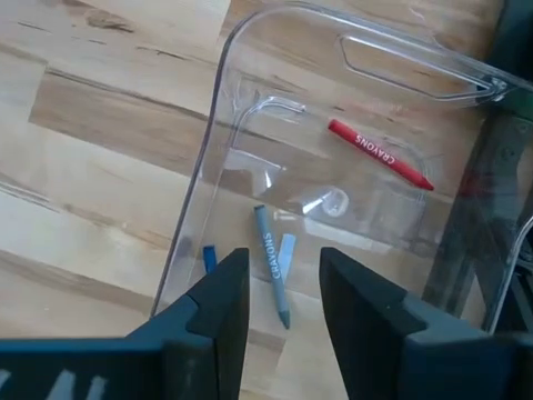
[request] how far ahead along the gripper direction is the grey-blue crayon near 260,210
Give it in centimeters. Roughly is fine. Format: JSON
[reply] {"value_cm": 14}
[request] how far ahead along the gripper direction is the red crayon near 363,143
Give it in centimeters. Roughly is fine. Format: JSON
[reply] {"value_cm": 16}
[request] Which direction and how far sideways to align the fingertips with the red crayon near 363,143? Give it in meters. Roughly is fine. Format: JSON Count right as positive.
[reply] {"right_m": 0.06}
